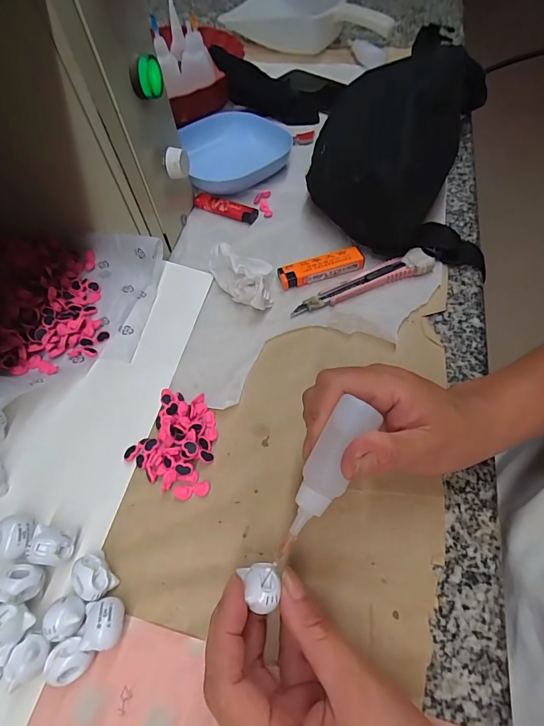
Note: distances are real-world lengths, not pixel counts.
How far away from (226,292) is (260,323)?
4.8 cm

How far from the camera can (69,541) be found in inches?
9.69

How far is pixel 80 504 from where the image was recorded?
0.269m

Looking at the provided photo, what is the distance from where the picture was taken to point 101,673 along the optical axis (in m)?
0.221

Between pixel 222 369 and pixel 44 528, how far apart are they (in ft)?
0.534

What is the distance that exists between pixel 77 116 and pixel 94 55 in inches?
1.57

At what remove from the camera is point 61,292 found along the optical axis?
1.138 ft

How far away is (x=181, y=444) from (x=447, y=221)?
342 mm

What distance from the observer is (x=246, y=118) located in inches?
19.50

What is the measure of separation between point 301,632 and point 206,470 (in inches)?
4.84

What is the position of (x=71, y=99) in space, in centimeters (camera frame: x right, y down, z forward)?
(-13.9, -18.3, 27.0)

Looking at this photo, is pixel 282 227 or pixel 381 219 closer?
pixel 381 219

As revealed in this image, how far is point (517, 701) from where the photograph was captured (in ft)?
0.815

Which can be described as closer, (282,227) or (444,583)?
(444,583)

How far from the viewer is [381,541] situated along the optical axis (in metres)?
0.245

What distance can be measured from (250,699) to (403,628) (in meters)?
0.099

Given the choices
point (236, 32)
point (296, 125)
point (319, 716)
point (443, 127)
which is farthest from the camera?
point (236, 32)

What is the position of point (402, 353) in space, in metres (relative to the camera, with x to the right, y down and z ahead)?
(0.107, -0.008, 0.319)

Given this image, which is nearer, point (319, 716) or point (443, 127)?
point (319, 716)

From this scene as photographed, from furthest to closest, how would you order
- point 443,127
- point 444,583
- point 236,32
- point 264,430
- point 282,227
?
point 236,32 → point 282,227 → point 443,127 → point 264,430 → point 444,583

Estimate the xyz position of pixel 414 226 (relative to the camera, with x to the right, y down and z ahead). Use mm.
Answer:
(131, -126, 356)

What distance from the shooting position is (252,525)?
257 millimetres

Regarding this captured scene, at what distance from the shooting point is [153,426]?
29.9 centimetres
